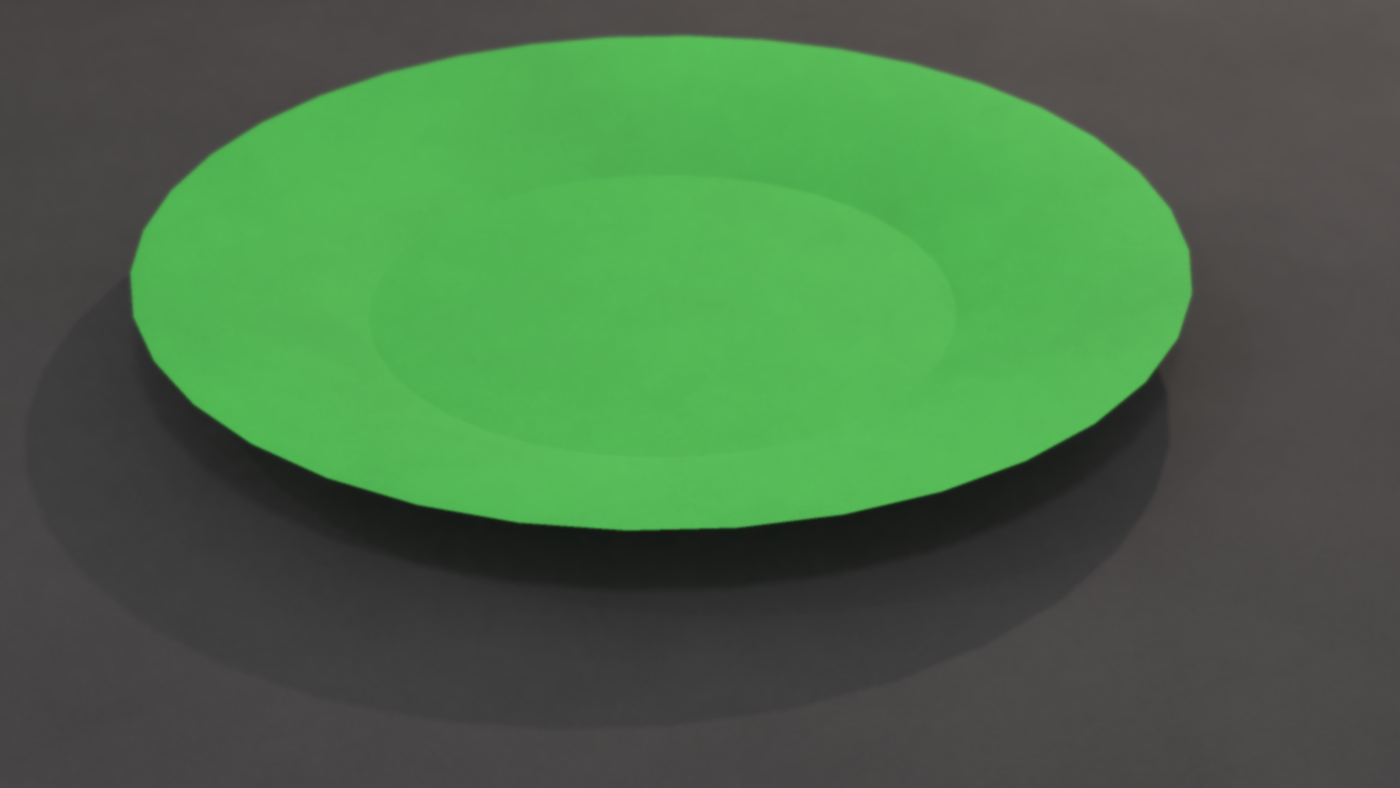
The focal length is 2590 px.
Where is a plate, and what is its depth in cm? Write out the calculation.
Pixel: (661, 283)
Edge pixels: (132, 296), (1189, 269)
Span in pixels = √((1189 - 132)² + (296 - 269)²) = 1057 px
Real span ≈ 18.0 cm
Distance from the camera = focal length × real span / span in pixels = 2590 × 18.0 / 1057 = 44.1 cm
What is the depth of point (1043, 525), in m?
0.407
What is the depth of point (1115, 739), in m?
0.361
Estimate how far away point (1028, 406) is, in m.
0.412
